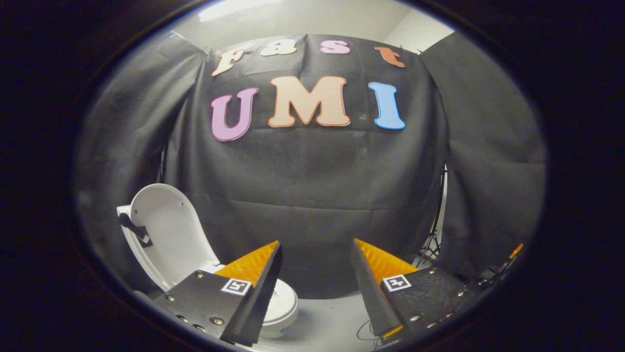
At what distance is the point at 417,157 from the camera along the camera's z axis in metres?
0.642

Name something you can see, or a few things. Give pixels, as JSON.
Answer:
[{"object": "white toilet", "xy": [281, 305]}, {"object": "thin cable", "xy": [366, 332]}, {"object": "pale floor", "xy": [332, 318]}]

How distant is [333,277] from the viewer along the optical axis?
2.255 ft

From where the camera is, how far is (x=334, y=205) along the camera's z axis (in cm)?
66.0

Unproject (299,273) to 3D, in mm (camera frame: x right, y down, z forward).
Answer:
(-90, 531, 693)

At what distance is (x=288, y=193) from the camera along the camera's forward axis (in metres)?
0.682

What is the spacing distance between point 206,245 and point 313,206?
55.3 cm

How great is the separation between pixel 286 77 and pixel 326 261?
1057mm

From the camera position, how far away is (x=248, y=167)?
2.312ft

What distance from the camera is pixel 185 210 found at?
501 millimetres

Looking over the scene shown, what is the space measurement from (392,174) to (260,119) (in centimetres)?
66.5

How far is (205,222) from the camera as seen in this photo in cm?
77.3

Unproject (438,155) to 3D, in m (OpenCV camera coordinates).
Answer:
(0.658, -0.166, 0.674)

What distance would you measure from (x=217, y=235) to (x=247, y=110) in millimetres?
822

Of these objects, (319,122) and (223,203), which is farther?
(223,203)

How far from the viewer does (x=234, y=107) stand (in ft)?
2.212

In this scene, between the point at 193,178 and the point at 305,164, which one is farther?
the point at 193,178
